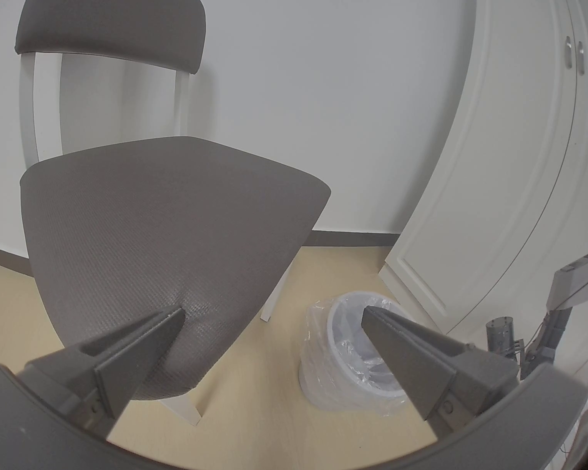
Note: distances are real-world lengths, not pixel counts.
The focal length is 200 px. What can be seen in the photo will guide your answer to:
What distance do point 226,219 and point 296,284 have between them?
1.991 ft

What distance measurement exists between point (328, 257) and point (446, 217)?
51.5 cm

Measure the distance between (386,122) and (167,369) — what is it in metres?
0.900

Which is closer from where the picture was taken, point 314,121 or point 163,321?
point 163,321

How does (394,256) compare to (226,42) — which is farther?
(394,256)

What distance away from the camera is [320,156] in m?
0.696

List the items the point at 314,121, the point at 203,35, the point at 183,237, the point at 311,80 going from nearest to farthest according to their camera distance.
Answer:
the point at 183,237
the point at 203,35
the point at 311,80
the point at 314,121

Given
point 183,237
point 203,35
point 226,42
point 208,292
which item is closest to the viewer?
point 208,292

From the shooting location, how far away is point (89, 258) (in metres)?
0.080

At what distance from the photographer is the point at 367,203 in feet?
2.984

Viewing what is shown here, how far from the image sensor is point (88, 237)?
0.296ft

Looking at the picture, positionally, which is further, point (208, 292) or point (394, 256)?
point (394, 256)

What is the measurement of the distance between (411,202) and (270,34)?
3.312 feet

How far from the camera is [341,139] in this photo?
676 millimetres

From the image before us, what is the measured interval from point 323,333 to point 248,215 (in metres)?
0.262

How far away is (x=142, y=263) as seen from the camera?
3.77 inches

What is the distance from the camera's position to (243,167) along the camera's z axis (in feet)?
0.939

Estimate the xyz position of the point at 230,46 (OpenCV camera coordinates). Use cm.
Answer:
(-16.4, -52.5, 38.9)

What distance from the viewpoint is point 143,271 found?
92mm

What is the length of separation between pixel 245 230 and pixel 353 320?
16.10 inches

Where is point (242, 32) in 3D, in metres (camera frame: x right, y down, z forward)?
(-0.129, -0.563, 0.371)

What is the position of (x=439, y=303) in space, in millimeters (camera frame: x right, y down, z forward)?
(515, 250, 610)

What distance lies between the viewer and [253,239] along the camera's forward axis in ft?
0.495
